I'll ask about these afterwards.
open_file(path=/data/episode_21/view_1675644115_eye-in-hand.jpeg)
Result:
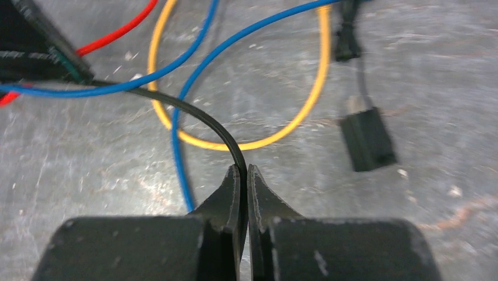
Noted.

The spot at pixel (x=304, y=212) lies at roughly 0.228 metres from the camera.
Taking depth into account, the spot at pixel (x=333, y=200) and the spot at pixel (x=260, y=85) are 0.127 metres apart.
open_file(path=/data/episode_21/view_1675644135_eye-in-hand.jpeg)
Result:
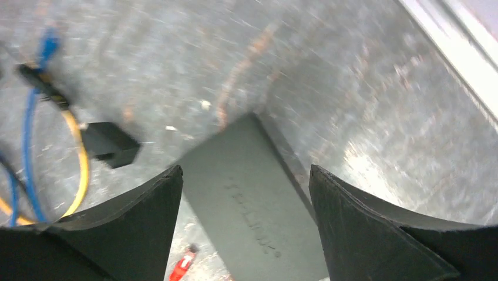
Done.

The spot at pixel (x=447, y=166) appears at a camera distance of 0.206 metres.
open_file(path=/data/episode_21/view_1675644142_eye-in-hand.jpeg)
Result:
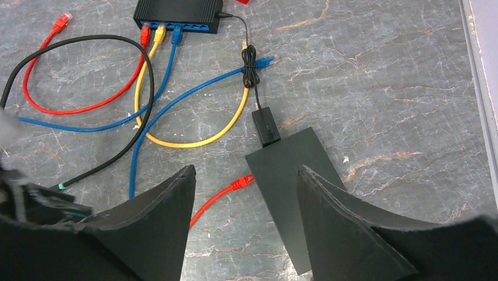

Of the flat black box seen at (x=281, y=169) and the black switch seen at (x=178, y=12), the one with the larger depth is the black switch.
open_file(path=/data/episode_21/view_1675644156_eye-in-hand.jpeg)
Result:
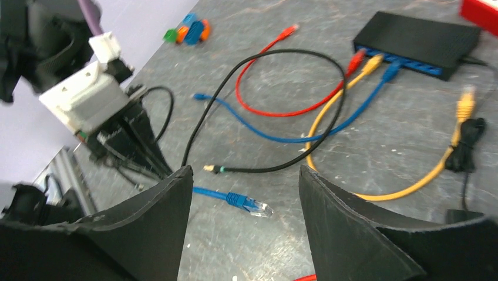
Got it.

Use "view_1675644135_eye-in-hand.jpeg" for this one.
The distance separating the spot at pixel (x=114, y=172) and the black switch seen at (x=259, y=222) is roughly 0.180 metres.
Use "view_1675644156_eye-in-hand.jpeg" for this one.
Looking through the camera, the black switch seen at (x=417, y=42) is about 0.337 metres away.
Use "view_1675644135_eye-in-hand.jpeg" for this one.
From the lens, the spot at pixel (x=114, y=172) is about 0.297 metres away.
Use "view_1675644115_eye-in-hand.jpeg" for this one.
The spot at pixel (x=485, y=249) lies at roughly 0.218 metres from the camera.
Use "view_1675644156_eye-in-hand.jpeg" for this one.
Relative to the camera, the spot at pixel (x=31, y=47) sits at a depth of 0.238 metres.
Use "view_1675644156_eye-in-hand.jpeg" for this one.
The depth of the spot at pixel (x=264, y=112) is 0.447 metres.
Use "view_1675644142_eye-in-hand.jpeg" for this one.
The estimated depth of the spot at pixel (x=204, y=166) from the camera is 0.366 metres.
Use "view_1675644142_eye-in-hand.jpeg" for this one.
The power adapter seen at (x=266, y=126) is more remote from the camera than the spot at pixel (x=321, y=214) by 0.239 metres.
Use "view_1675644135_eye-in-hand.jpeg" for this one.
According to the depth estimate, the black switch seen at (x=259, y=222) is 0.242 metres from the camera.
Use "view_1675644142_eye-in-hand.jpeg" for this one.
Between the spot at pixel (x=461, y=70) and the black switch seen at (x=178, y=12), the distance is 0.447 metres.
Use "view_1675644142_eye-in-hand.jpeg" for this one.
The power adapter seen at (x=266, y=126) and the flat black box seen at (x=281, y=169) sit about 0.061 metres from each other.
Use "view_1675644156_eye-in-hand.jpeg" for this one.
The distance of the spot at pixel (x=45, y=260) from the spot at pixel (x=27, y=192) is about 0.584 metres.
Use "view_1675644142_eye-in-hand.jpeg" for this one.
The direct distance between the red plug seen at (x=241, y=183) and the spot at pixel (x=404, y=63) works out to 0.307 metres.
